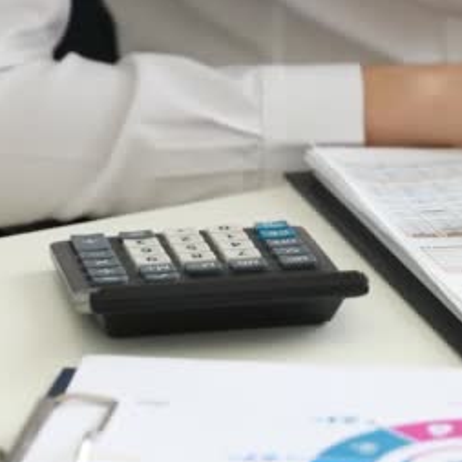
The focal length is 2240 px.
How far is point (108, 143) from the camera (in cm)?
110.1
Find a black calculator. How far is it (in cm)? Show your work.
Location: (203, 280)
Edges: (61, 276), (367, 283)
Span in the image = √((367 - 61)² + (283 - 276)²) = 306 px
True span ≈ 11.3 cm
Distance from the camera = focal length · true span / span in the image = 2240 · 11.3 / 306 = 82.7 cm
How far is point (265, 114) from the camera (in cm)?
111.8
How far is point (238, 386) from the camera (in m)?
0.746
